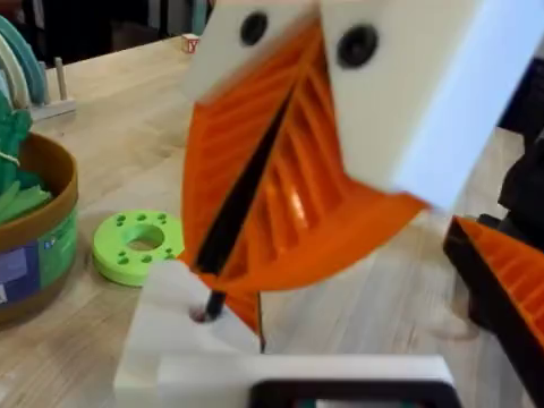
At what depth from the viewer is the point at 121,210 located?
429 mm

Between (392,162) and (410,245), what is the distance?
15.86 inches

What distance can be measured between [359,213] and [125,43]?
8.630 ft

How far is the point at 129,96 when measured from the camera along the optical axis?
25.91 inches

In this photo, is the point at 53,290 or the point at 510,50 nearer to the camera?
the point at 510,50

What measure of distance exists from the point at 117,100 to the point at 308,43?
57.6 cm

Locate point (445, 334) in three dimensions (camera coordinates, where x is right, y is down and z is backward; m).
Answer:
(0.156, 0.118, -0.375)

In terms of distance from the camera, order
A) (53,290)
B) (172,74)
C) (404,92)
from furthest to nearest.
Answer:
(172,74)
(53,290)
(404,92)

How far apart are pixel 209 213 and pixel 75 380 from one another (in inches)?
8.09

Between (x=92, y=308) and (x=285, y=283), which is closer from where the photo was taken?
(x=285, y=283)

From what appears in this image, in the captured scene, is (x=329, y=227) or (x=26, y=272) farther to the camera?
(x=26, y=272)

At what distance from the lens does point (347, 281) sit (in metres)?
0.407

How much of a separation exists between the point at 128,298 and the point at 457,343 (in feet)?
0.947

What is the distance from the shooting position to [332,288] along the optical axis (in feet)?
1.298

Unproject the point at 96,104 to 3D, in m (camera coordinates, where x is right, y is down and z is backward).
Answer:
(-0.264, -0.149, -0.615)

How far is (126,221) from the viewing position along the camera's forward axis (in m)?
0.386

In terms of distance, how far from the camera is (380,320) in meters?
0.375

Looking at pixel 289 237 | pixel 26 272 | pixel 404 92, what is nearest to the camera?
pixel 404 92

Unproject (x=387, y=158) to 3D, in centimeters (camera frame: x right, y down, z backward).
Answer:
(2.7, -1.1, -9.9)

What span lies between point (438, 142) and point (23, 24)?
3203 mm

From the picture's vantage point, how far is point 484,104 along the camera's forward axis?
10.8 cm

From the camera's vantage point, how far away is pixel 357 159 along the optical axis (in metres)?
0.104

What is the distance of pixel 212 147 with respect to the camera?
0.152m
